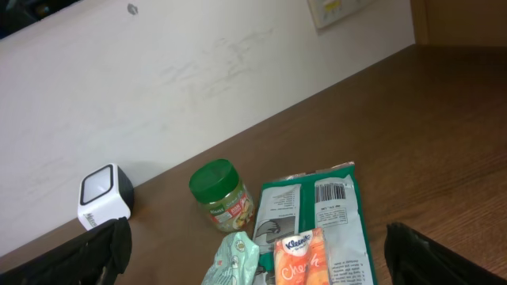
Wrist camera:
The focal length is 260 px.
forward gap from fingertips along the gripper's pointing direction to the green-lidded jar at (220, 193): 196 millimeters.
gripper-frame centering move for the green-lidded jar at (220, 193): 40 millimeters left, then 123 millimeters down.
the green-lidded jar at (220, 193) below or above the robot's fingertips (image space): Above.
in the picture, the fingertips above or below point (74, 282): Above.
